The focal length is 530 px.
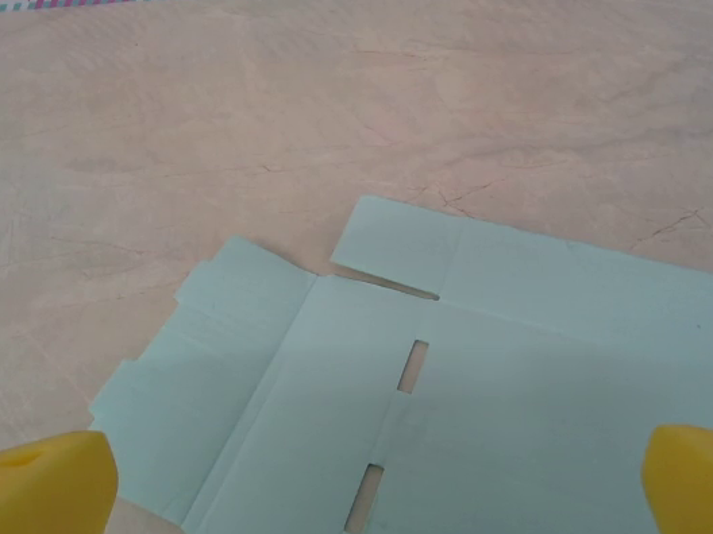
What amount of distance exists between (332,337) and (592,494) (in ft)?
0.304

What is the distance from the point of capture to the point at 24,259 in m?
0.231

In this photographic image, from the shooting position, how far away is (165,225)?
234 millimetres

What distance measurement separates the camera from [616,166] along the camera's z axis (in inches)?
9.00

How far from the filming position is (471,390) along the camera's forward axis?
0.170 metres

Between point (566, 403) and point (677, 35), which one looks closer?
point (566, 403)

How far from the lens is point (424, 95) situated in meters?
0.276

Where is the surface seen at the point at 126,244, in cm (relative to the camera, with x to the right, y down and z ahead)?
(-9.9, -1.0, 23.0)

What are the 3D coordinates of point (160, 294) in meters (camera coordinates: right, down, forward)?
(-0.077, 0.011, 0.210)

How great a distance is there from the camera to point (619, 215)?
211 millimetres

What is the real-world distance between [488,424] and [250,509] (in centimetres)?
7.5

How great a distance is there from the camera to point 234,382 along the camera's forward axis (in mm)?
178

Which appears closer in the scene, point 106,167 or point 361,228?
point 361,228

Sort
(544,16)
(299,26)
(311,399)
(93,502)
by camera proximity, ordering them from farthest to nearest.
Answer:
(299,26), (544,16), (311,399), (93,502)

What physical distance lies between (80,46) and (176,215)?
0.641 feet

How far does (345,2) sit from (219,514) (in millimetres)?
321

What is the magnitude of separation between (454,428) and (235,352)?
0.252ft

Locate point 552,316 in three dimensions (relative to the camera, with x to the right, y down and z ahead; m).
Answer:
(0.068, 0.017, 0.183)

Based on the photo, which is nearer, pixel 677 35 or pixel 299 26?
pixel 677 35

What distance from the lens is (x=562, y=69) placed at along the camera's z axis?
0.916ft

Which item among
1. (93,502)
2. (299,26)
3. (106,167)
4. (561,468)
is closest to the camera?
(93,502)

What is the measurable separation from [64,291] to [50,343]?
0.024 metres

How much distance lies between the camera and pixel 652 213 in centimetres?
21.0
